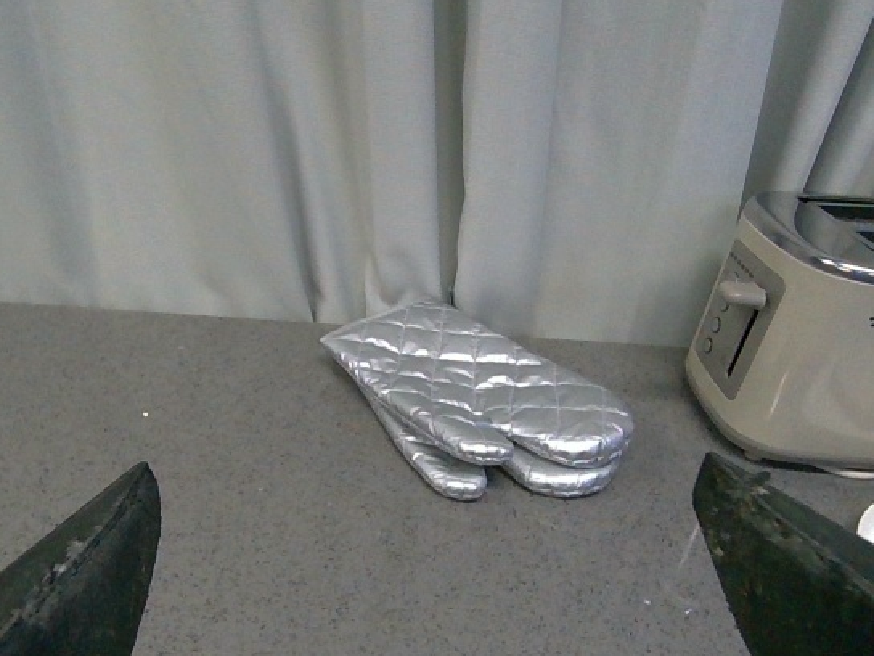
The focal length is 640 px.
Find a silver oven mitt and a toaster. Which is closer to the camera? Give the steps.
Silver oven mitt: pixel (461, 386), depth ≈ 55.6 cm
Toaster: pixel (780, 367), depth ≈ 48.3 cm
Compare the depths: 48.3 < 55.6
Closer: toaster
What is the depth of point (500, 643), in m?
0.388
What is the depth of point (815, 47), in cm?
53.0
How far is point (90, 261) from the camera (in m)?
0.700
